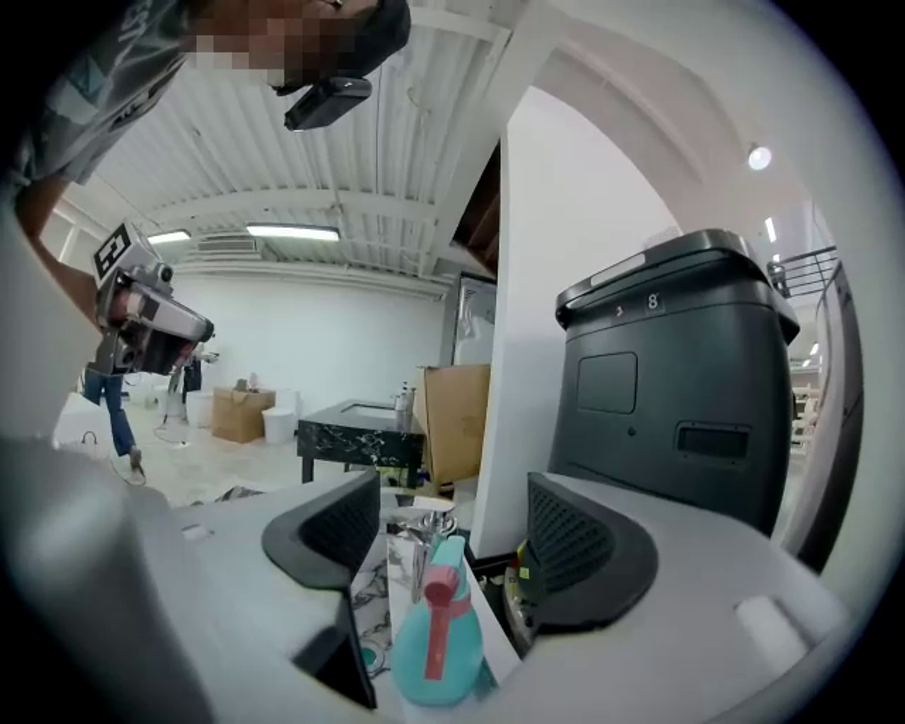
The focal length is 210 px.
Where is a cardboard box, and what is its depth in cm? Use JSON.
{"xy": [450, 396], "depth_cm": 79.9}
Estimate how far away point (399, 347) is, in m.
3.346
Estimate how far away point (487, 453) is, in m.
0.727
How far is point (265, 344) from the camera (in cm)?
271.6
